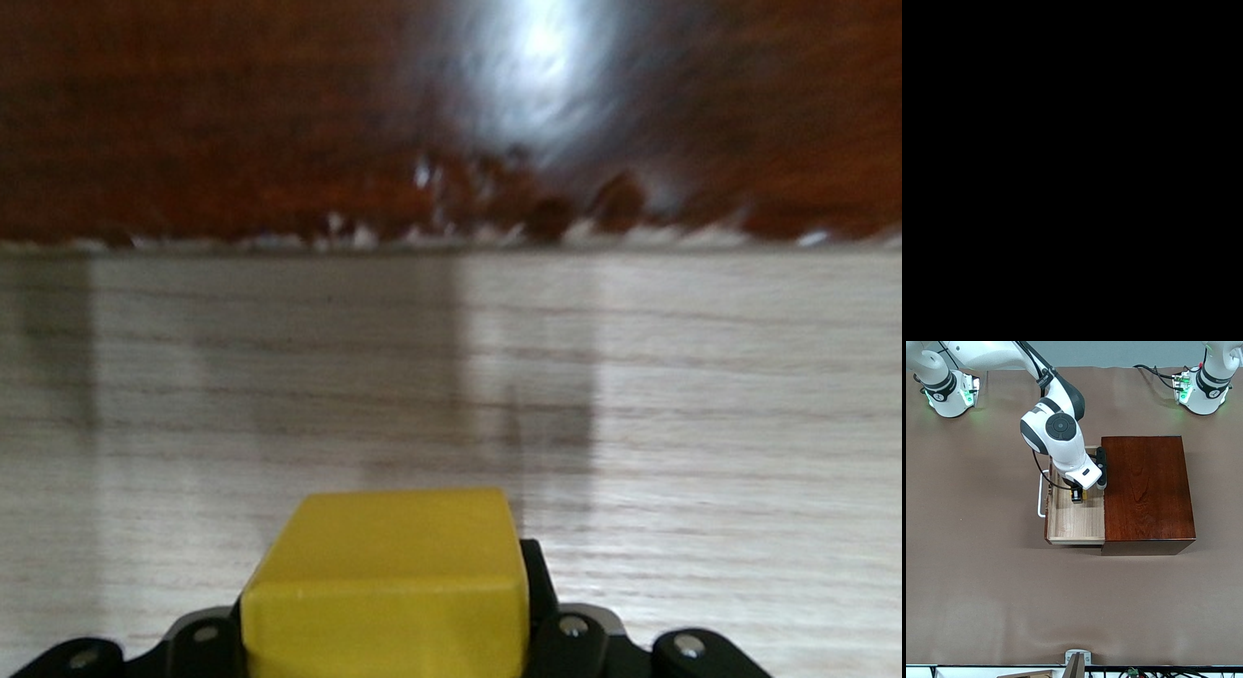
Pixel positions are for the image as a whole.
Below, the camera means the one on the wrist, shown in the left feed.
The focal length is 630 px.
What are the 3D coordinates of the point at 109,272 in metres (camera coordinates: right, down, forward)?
(-0.085, -0.017, 0.156)

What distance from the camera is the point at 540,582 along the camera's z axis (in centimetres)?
13.4

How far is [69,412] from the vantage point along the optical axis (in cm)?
15.8

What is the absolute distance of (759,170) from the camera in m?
0.072

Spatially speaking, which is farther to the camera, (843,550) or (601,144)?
(843,550)

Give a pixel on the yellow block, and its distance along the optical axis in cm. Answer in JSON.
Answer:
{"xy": [386, 608], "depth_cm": 10.7}

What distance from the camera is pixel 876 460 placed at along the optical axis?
0.542ft

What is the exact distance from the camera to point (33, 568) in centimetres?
16.1

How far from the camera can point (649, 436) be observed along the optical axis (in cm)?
16.3

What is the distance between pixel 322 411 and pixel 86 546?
0.235 ft

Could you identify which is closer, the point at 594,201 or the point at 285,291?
the point at 594,201

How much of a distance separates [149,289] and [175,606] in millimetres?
82

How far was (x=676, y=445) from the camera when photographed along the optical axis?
0.535 feet

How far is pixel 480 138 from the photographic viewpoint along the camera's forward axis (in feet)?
0.235

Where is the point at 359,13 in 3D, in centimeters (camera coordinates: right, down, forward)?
(-1.0, -3.7, 7.1)

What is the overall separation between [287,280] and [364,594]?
0.266ft

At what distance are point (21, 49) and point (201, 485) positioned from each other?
0.115 m
